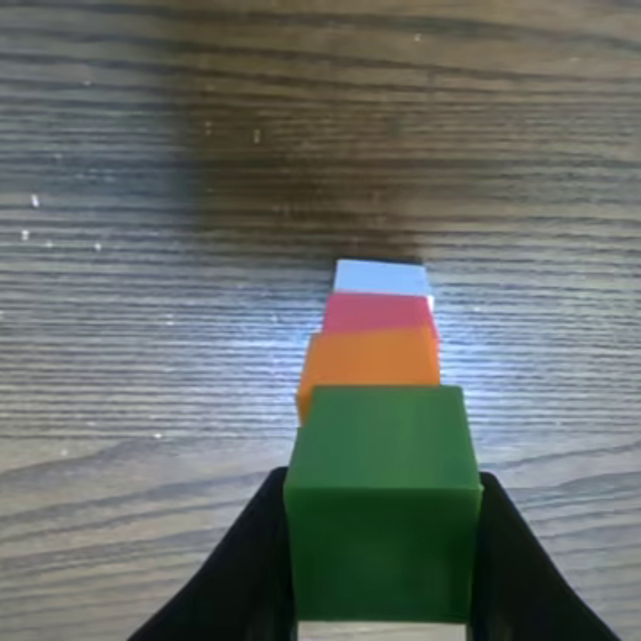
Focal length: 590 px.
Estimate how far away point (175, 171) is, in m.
0.16
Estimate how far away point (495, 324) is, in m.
0.18
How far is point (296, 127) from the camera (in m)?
0.16
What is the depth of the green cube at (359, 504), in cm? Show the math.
Physical size: about 2.6 cm
Edges: (285, 504), (479, 504)
Size in pixels = 479 - 285 = 194 px
Depth = focal length * physical size / size in pixels = 590 * 2.6 / 194 = 7.9 cm
